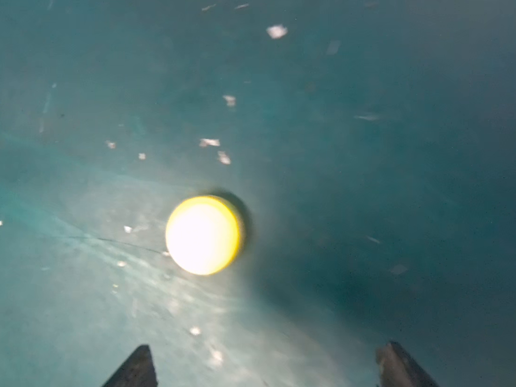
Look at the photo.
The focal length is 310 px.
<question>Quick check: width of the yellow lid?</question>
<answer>1.4 in</answer>
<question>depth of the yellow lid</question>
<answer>5.5 in</answer>
